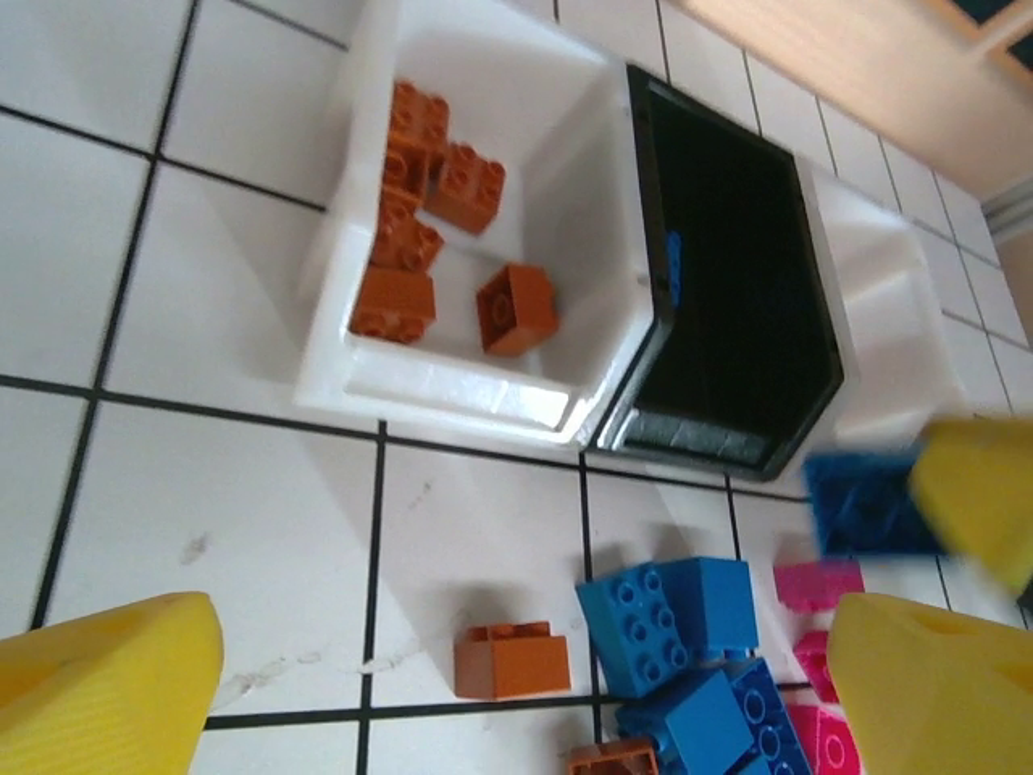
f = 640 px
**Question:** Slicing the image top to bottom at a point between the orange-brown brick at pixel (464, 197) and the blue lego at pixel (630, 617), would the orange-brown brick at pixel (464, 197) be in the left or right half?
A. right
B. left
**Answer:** B

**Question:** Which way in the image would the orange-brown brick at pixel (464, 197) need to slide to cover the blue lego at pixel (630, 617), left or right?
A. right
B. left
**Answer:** A

